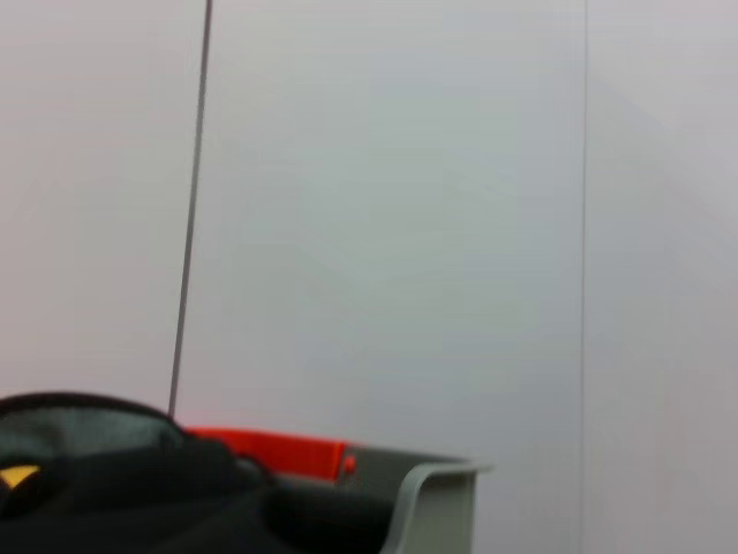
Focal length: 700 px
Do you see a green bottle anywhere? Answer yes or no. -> No.
How far back from the lens is the white wall at 404,208? A rough figure will do. -> 63 cm.
camera to the spot at 284,66 longer than camera to the spot at 655,117? Answer yes or no. -> No.
